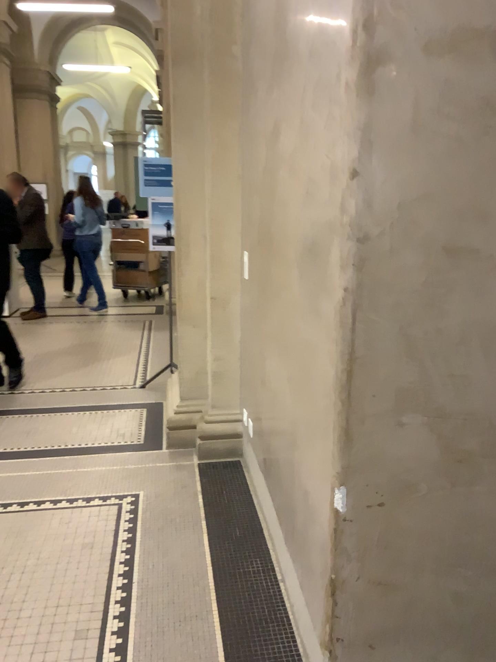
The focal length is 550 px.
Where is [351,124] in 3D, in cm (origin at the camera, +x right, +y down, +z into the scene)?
(23, -47, 127)

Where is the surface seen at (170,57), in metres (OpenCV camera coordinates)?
(-0.43, -1.48, 3.02)

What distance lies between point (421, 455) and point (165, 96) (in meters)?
2.50

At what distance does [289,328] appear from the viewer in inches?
77.7

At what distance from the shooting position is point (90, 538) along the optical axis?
2.50 meters

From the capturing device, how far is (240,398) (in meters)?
3.16

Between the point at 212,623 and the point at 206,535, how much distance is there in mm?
535

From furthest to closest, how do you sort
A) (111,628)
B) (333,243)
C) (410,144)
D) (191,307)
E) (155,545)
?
(191,307)
(155,545)
(111,628)
(333,243)
(410,144)

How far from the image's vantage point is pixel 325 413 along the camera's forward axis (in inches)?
59.9

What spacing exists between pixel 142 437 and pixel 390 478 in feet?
7.83

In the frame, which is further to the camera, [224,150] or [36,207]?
[36,207]

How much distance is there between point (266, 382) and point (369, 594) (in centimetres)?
104

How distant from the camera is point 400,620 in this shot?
1541 millimetres

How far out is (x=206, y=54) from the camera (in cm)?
291

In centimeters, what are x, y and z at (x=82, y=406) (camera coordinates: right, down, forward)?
(-123, 57, 409)

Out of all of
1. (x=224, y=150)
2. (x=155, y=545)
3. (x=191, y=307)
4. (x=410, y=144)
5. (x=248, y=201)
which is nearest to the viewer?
(x=410, y=144)

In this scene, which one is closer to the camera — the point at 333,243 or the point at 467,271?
the point at 467,271

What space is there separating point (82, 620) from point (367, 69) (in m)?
2.01

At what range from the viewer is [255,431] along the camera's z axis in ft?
8.92

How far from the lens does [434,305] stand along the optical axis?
1333mm

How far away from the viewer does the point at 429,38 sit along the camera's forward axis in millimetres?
1204

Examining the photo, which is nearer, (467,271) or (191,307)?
(467,271)

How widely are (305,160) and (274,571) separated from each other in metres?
1.62
